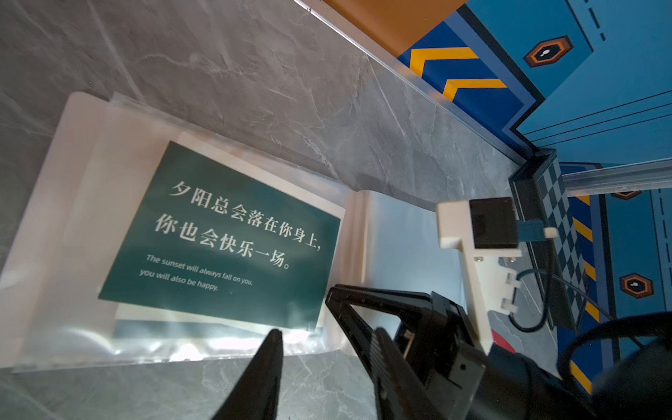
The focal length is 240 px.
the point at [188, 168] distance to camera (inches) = 6.3
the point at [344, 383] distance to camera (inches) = 9.2
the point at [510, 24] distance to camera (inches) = 11.2
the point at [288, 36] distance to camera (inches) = 9.0
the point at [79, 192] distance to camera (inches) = 5.5
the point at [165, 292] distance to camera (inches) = 5.7
